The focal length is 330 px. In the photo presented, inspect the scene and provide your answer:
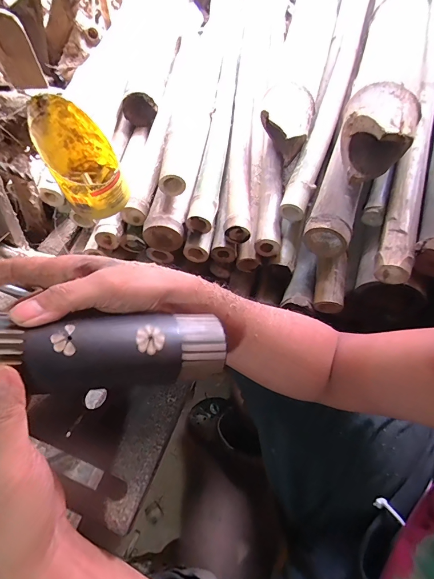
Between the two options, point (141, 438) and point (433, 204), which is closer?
point (141, 438)

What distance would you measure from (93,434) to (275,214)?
45.6cm

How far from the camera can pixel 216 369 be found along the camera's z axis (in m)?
0.263

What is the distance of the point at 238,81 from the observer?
920mm

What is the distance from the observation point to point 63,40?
96.7 centimetres

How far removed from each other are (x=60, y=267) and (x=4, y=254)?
40.6 cm

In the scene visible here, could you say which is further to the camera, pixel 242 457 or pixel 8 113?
pixel 242 457

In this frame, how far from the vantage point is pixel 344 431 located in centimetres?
42.8

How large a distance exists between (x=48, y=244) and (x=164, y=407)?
512 mm

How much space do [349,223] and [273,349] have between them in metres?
0.292

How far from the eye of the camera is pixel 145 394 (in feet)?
0.977

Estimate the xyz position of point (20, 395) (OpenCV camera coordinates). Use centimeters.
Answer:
(-11.8, 6.4, 19.9)

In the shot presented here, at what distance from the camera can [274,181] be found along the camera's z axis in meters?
0.664

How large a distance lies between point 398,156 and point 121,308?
485mm

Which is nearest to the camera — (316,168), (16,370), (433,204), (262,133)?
(16,370)

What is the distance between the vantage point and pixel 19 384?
7.81 inches

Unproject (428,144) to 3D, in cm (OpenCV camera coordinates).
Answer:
(36.1, -24.9, 56.8)

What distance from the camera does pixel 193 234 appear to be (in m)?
0.606

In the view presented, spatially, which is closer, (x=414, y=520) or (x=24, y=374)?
(x=24, y=374)

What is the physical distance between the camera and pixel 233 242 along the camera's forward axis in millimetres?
614

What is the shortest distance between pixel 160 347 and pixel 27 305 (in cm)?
9.1

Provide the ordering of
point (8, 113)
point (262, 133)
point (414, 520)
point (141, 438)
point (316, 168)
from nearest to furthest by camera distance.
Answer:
1. point (141, 438)
2. point (414, 520)
3. point (8, 113)
4. point (316, 168)
5. point (262, 133)

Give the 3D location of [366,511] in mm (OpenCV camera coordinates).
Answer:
(185, 275, 411)
